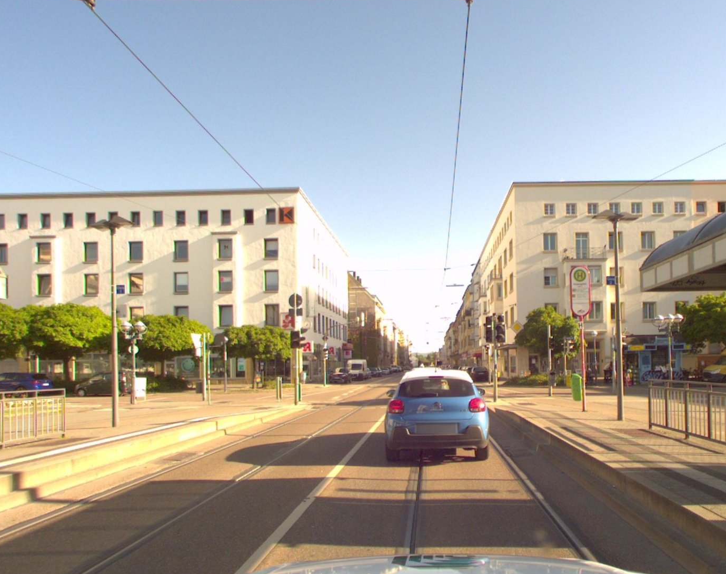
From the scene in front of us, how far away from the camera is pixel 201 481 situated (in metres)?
7.08

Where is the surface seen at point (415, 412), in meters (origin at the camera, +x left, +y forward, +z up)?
(-0.83, 7.63, -1.92)

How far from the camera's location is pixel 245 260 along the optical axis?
163 feet

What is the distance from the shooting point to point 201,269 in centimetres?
5004

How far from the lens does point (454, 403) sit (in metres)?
7.59

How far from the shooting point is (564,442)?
293 inches

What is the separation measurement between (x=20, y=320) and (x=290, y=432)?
108 ft

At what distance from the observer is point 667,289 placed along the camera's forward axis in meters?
6.49

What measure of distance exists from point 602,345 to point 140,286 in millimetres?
46400

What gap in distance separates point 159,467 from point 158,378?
35.6 m

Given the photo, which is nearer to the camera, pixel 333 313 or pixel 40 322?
pixel 40 322

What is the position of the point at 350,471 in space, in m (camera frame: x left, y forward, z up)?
(0.16, 7.22, -2.65)

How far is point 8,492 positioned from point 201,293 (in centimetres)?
4454

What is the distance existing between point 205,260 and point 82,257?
11377mm

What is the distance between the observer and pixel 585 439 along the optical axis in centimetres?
727

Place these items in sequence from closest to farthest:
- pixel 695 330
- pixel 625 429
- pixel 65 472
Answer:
pixel 65 472 → pixel 625 429 → pixel 695 330

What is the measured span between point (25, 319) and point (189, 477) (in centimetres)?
3666

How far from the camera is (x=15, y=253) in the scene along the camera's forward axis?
5247 cm

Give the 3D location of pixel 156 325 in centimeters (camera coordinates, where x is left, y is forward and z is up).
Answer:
(1429, 3831, -293)

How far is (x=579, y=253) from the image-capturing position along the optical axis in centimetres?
4467

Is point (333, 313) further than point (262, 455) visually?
Yes

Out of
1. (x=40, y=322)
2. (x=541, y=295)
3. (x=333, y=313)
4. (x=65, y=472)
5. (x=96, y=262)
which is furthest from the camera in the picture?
(x=333, y=313)
